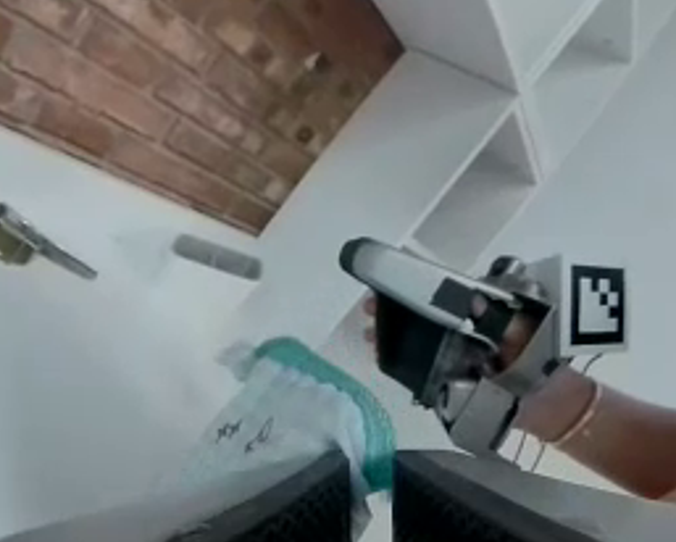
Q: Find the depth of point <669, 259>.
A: 72.0 cm
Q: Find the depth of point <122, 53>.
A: 45.5 cm
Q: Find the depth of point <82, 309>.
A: 37.4 cm
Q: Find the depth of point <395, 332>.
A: 28.1 cm
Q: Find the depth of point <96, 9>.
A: 40.0 cm
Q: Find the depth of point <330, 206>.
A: 61.4 cm
